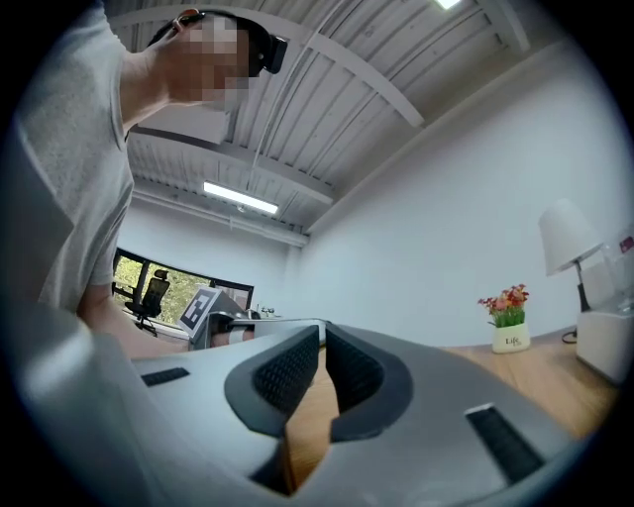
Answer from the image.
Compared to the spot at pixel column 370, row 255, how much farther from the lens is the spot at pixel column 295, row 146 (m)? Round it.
0.3 m.

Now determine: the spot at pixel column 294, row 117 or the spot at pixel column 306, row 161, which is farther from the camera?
The spot at pixel column 306, row 161.

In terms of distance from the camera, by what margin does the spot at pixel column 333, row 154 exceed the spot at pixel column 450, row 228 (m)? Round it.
1.0 m.

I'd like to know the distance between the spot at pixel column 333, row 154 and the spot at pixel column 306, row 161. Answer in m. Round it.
0.4 m.

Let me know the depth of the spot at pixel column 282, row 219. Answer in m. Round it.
3.6 m.

